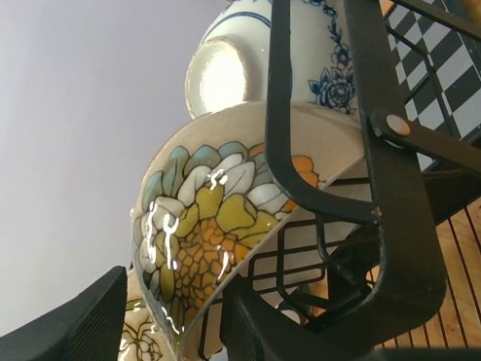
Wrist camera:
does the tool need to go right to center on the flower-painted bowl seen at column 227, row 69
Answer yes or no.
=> Yes
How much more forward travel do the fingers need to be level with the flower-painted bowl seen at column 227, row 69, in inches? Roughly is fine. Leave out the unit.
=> 5
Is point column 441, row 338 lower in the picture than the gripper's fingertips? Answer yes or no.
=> Yes
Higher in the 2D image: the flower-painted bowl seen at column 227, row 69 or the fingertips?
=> The flower-painted bowl seen at column 227, row 69
